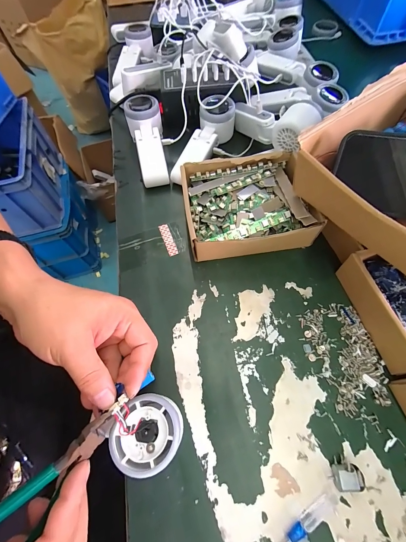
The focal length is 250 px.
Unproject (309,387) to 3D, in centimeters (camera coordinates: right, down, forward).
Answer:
(11.3, 12.4, 26.4)

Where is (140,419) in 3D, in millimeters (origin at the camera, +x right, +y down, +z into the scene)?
(-55, 131, 219)

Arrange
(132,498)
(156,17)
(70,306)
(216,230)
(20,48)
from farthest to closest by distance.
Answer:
(20,48)
(156,17)
(216,230)
(132,498)
(70,306)

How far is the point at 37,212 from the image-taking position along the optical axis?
823 millimetres

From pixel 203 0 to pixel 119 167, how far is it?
1.390 ft

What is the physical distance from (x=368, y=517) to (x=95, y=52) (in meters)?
1.67

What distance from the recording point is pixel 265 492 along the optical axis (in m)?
0.23

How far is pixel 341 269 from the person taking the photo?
0.30m

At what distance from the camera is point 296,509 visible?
8.65 inches

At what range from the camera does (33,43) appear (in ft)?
3.54

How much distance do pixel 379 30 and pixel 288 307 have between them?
0.63 metres

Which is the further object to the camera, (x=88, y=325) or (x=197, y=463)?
(x=197, y=463)

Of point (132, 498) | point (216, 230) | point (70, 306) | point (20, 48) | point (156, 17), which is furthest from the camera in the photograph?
point (20, 48)

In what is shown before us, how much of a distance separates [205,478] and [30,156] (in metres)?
0.96

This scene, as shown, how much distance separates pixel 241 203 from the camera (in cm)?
33.3

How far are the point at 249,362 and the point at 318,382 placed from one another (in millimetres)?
74

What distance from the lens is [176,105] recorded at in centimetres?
43.2

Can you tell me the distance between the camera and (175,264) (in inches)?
13.28

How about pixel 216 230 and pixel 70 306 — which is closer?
pixel 70 306

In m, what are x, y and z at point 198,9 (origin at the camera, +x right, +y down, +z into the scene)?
(-0.011, -0.559, 0.532)

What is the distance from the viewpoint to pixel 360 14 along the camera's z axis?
538 mm

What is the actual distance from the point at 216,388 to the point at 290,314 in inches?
4.81

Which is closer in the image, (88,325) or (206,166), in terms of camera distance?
(88,325)
